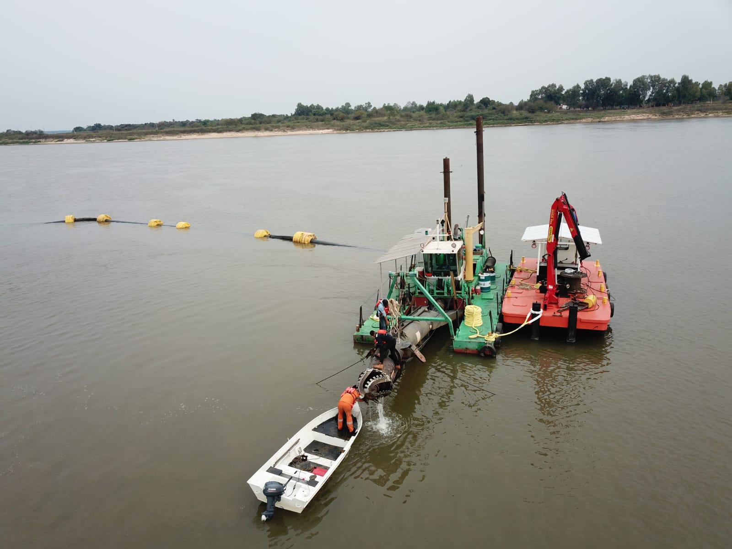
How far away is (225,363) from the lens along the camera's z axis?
15102mm

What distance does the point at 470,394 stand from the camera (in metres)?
13.0

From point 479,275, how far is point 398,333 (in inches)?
217

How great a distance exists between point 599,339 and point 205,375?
12.2 meters

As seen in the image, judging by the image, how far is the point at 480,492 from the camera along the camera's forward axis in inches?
379

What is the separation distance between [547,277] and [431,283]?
3.73m

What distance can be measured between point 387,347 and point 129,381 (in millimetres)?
7841

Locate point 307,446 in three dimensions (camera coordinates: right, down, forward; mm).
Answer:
(-1273, 3720, 10555)

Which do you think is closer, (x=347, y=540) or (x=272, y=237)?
(x=347, y=540)

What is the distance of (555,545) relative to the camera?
8430 millimetres

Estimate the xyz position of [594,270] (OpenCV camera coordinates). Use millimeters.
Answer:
(8601, -164, 18344)

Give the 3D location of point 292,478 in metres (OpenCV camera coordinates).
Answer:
(-1.43, 3.95, 9.44)

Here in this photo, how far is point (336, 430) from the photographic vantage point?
1093 cm

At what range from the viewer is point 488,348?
1448 centimetres

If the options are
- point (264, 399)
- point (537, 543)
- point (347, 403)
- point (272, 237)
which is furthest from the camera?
point (272, 237)

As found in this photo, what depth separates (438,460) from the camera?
10.6 m

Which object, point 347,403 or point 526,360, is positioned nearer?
point 347,403

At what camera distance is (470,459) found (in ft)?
34.7

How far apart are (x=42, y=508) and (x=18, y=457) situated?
2.22m

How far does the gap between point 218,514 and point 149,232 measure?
2881 centimetres

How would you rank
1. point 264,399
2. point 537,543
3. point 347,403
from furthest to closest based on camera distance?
point 264,399, point 347,403, point 537,543

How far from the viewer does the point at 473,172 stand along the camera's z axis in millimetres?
51938
